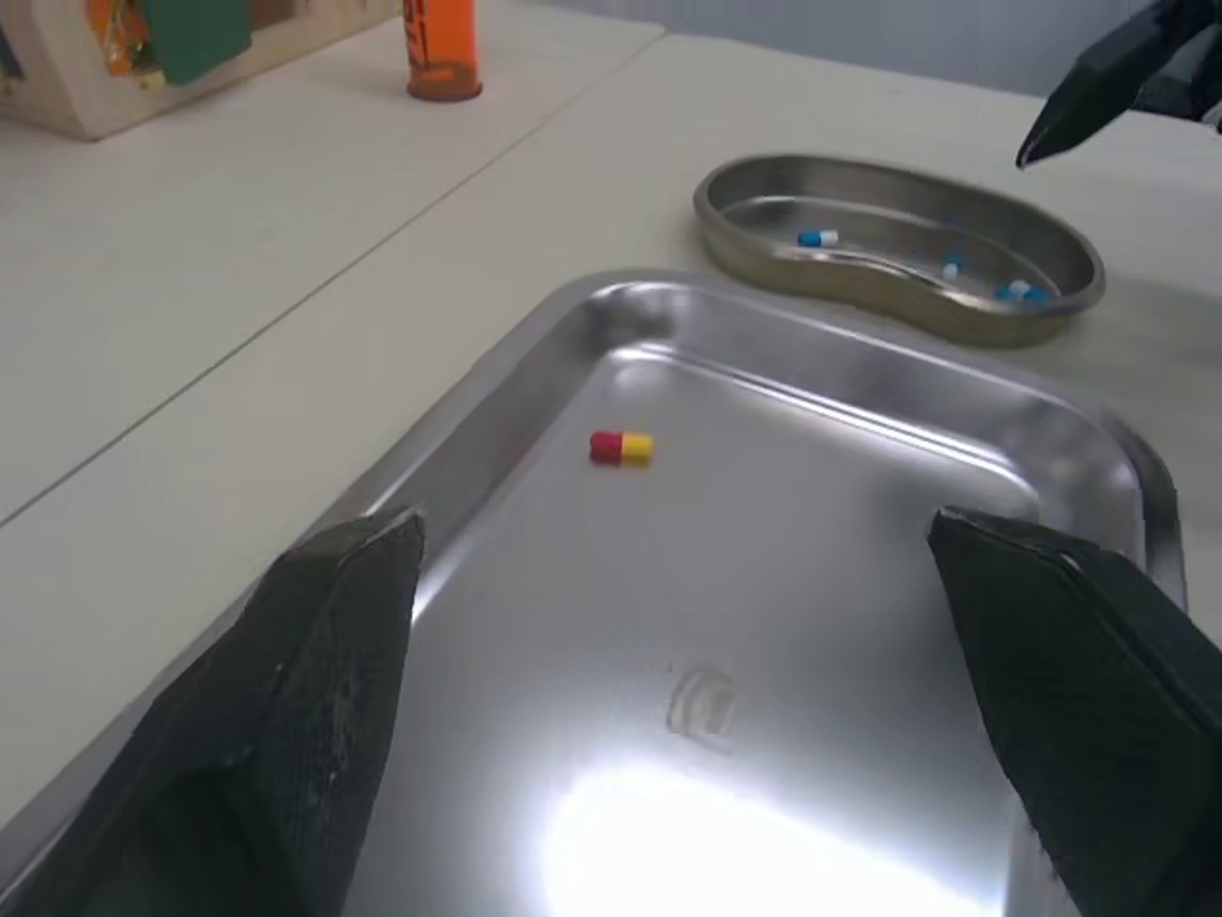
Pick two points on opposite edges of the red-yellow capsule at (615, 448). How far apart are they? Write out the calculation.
True size ≈ 2.1 cm
Endpoints: (590, 448), (653, 448)
Size in the image = 653 − 590 = 63 px
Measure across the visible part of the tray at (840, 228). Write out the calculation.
True size ≈ 17.0 cm
Endpoints: (698, 188), (1097, 301)
Size in the image = √((1097 − 698)² + (301 − 188)²) = 415 px
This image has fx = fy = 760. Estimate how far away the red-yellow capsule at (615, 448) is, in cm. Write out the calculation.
Distance from the camera = focal length × true size / size in the image = 760 × 2.1 / 63 = 25.3 cm
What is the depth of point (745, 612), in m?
0.210
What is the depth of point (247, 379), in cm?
27.0
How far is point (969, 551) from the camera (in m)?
0.090
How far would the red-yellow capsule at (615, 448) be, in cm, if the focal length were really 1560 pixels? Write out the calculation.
Distance from the camera = focal length × true size / size in the image = 1560 × 2.1 / 63 = 52.0 cm
